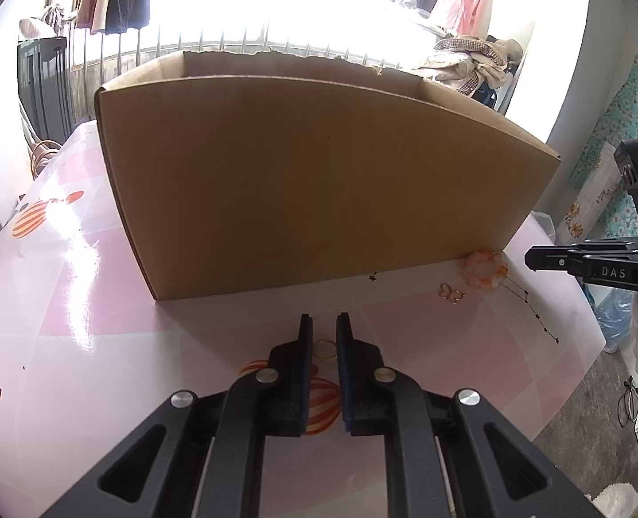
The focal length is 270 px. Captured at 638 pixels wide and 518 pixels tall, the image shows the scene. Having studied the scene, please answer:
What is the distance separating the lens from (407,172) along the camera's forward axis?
114 millimetres

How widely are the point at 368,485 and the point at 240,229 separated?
12.2 centimetres

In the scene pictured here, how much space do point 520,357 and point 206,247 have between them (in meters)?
0.202

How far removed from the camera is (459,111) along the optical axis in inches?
9.62

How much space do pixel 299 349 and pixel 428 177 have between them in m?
0.097

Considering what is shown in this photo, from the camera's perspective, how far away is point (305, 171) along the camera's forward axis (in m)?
0.100

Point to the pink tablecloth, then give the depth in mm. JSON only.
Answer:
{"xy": [99, 315], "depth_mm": 112}

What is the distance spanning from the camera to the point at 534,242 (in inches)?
10.12

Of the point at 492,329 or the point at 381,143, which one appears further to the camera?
the point at 492,329

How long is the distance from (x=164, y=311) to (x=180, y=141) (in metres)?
0.090

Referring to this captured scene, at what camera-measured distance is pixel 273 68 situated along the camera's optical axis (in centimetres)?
22.8

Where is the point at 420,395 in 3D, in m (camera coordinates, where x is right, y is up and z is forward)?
(0.029, -0.039, 0.067)

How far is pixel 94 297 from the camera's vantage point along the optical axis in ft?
0.388

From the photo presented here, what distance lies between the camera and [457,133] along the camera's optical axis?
0.103 metres

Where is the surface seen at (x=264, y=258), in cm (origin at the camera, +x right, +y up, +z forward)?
(-2.6, 0.0, 13.0)

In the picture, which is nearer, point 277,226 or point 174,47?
point 277,226

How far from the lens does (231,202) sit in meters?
0.101

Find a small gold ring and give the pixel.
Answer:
(325, 351)

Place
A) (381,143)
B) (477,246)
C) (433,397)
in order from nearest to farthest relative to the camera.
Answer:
(433,397), (381,143), (477,246)
